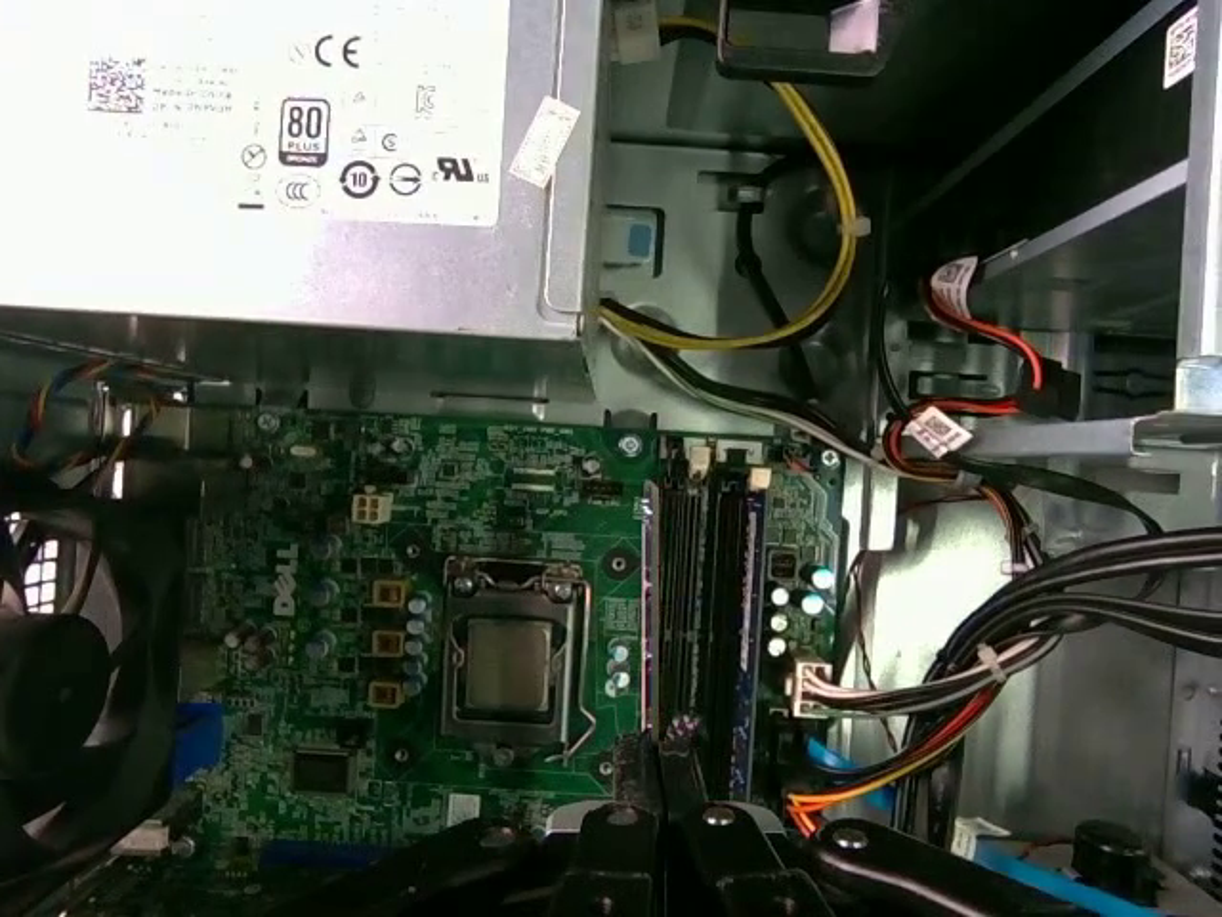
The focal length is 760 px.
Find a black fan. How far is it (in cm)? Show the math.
Location: (86, 663)
Endpoints: (90, 499), (90, 854)
Apparent span = 854 - 499 = 355 px
Actual span ≈ 9.3 cm
Depth = focal length · actual span / apparent span = 760 · 9.3 / 355 = 19.9 cm
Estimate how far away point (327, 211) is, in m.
0.134
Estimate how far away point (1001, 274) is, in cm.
21.1
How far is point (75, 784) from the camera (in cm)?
19.6
